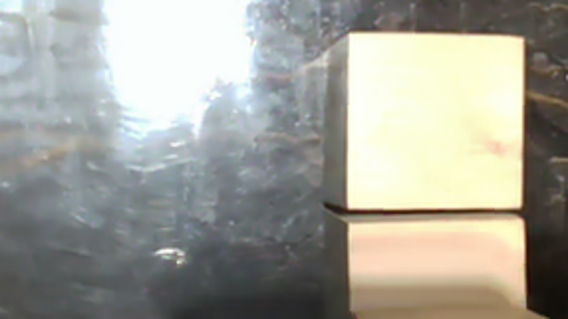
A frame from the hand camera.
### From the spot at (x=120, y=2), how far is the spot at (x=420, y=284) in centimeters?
Approx. 12.7cm

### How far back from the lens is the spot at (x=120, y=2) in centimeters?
Approx. 28.4cm

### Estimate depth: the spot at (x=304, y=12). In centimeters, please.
Approx. 29.0cm

